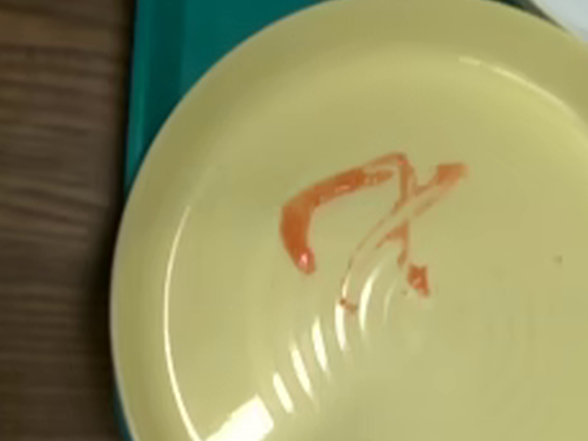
camera-to-spot at pixel 130,300 distance - 8.2 inches
the spot at pixel 321,426 depth value - 8.8 inches
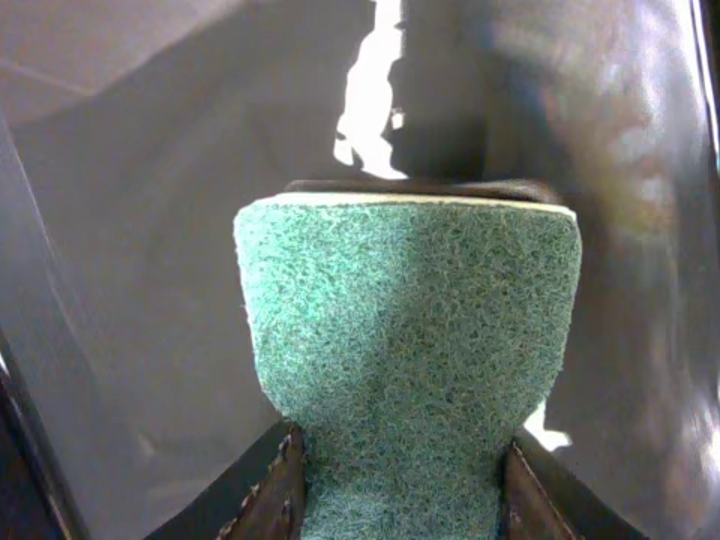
camera-to-spot at pixel 149,42 distance - 4.2 inches
the spot at pixel 450,447 depth value - 3.2 inches
